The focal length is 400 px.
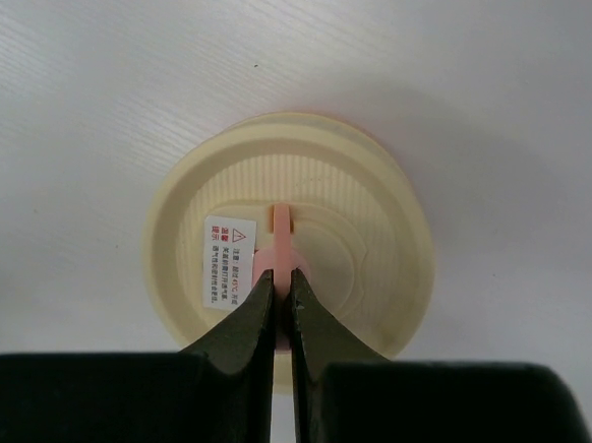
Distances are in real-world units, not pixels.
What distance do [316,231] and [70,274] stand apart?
0.201 m

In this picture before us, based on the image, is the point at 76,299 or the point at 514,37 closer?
the point at 514,37

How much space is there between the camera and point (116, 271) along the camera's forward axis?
25.8 cm

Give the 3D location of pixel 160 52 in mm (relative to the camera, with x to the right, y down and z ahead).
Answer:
(-71, -88, 207)

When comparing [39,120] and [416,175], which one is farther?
[39,120]

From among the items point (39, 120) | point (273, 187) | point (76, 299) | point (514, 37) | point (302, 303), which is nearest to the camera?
point (302, 303)

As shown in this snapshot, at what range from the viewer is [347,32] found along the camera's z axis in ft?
0.625

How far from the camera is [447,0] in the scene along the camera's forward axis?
0.591 feet

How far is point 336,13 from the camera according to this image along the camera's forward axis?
189 mm

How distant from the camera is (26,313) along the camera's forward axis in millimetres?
282

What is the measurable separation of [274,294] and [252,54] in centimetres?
13.6

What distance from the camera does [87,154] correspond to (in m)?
0.232

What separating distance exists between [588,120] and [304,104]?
5.33 inches

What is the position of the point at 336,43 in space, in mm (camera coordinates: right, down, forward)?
(19, -86, 193)

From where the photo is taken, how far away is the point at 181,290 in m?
0.167

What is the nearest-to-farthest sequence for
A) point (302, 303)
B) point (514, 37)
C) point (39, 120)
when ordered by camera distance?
1. point (302, 303)
2. point (514, 37)
3. point (39, 120)

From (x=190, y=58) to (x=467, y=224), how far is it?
17.0cm

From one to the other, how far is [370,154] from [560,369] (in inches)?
7.76

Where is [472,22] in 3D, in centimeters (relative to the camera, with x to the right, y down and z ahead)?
(8.0, -9.1, 18.2)

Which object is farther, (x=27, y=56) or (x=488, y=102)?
(x=27, y=56)

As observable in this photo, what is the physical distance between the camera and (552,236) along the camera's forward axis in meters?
0.208

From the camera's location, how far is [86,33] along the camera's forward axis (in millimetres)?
209

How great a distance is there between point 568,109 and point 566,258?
0.255ft
